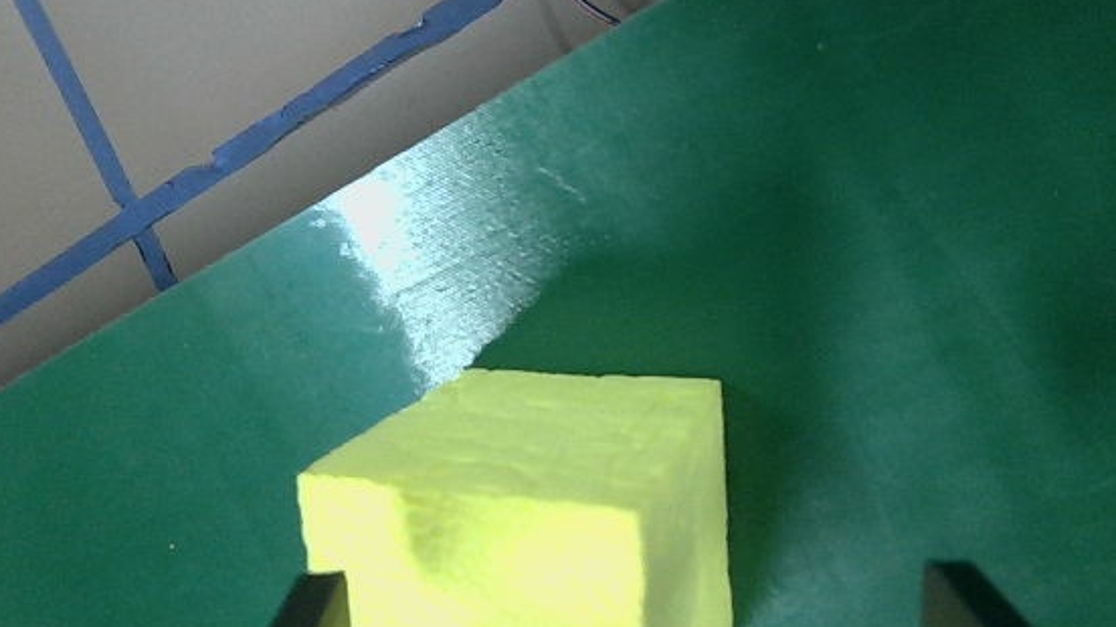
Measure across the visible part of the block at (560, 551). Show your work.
True size ≈ 8.0 cm
Edges: (306, 551), (726, 551)
Size in the image = 726 − 306 = 420 px
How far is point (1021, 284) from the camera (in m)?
0.17
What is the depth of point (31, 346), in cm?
35.1
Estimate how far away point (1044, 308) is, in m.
0.17
